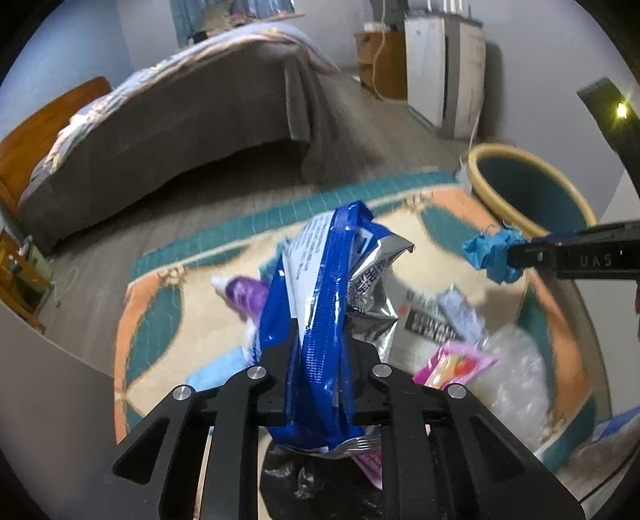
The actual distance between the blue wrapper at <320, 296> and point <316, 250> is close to 1.2 in.
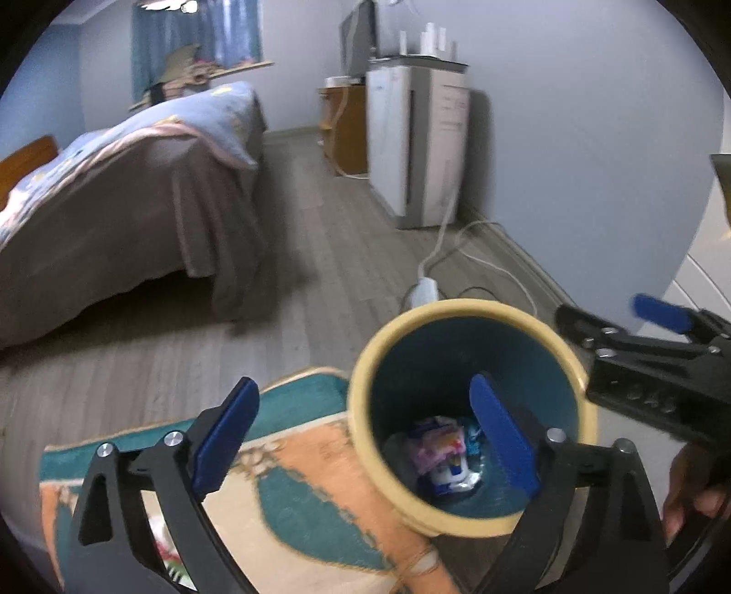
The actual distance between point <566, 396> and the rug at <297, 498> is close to 11.8 in.
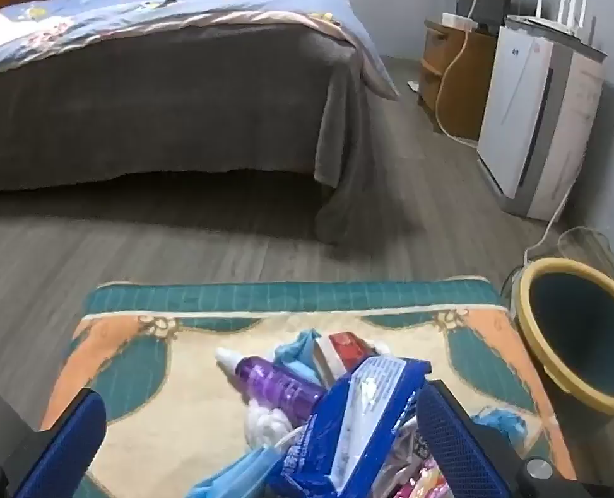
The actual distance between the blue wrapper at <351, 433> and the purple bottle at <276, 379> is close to 3.8 in.
